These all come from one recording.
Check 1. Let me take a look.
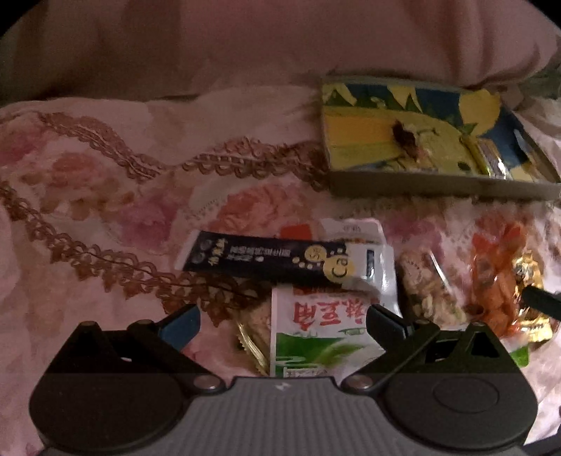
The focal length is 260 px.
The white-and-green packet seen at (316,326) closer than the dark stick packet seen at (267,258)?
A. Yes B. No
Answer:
A
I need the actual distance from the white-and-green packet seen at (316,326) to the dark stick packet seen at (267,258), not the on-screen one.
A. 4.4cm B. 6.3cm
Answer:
B
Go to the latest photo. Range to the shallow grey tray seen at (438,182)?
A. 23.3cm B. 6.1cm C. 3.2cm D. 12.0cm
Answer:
A
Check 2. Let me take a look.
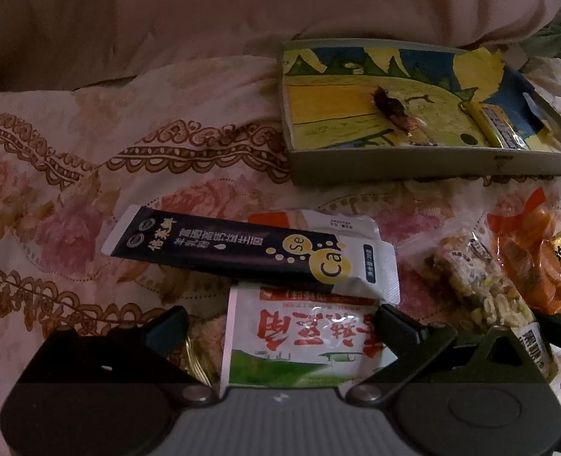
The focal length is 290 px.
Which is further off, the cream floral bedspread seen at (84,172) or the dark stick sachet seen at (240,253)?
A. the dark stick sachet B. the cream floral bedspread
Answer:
B
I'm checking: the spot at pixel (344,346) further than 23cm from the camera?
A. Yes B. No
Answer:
B
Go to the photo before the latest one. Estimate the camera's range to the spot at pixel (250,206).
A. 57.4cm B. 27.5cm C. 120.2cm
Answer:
B
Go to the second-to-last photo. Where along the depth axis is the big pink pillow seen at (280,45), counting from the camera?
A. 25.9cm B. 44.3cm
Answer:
B
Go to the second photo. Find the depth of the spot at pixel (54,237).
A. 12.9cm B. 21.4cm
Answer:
B
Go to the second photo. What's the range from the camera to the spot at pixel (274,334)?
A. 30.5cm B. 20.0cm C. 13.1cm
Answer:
C
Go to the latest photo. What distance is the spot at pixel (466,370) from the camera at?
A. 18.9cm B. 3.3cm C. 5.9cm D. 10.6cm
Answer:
C
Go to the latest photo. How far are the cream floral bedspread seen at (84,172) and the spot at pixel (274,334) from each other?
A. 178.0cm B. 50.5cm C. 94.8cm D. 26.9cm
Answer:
D
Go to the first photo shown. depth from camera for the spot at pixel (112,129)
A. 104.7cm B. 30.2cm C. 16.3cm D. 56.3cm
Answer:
B
